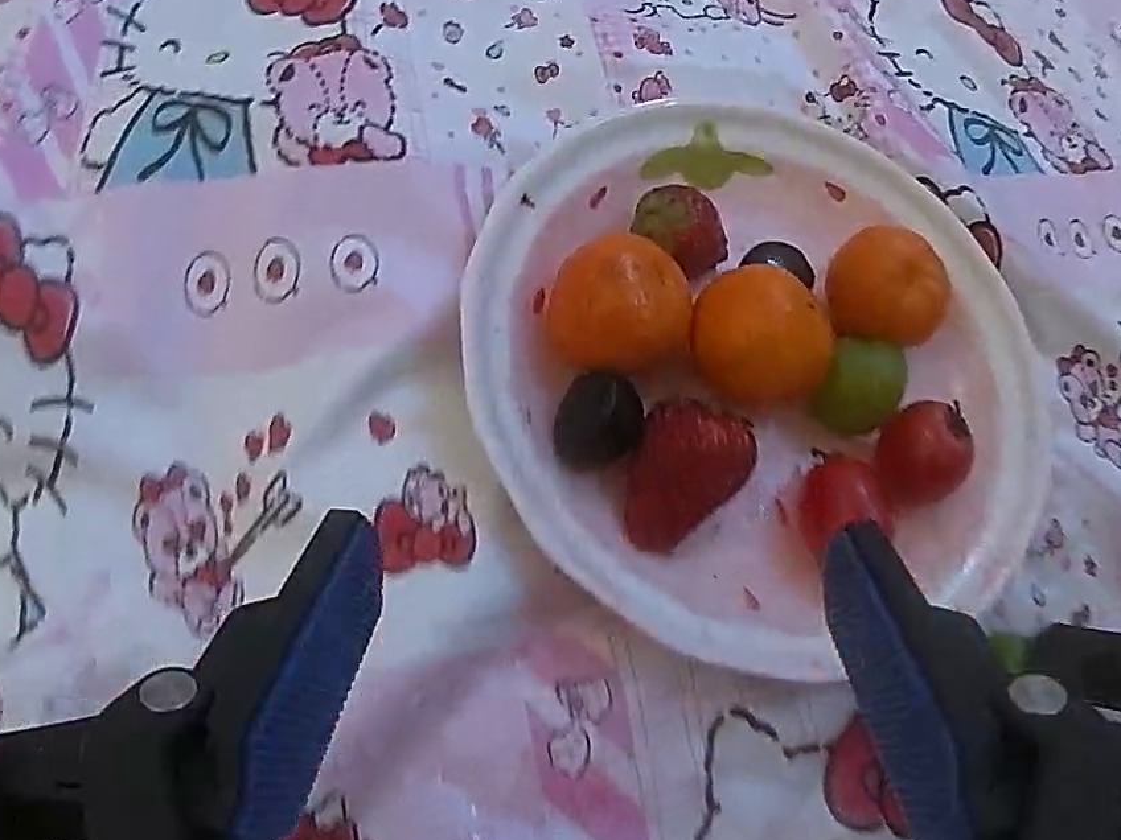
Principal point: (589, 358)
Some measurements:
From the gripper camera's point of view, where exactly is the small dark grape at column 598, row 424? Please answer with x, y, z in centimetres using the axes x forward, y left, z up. (21.8, 0.1, -2.7)
